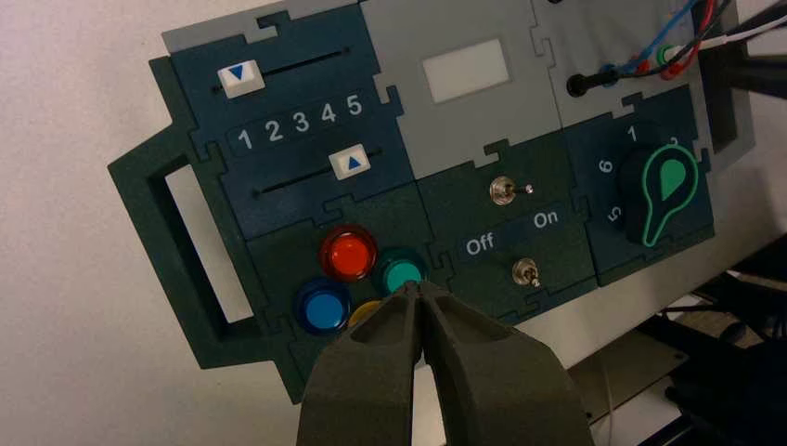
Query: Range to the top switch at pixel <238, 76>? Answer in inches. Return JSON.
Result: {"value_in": 8}
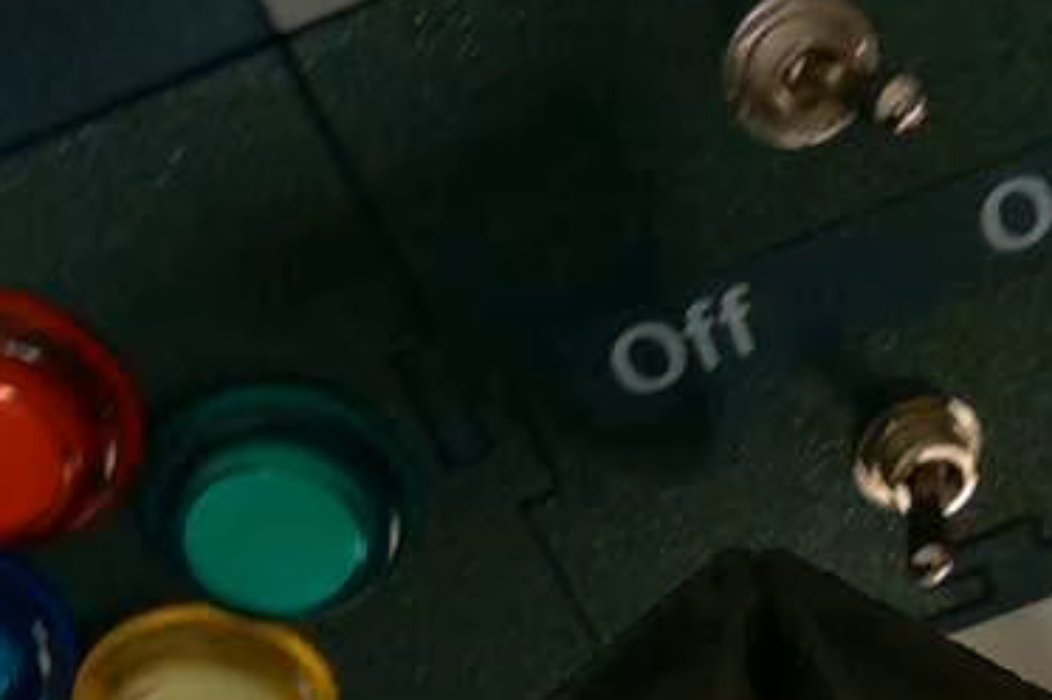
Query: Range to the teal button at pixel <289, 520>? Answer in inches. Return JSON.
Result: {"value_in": 6}
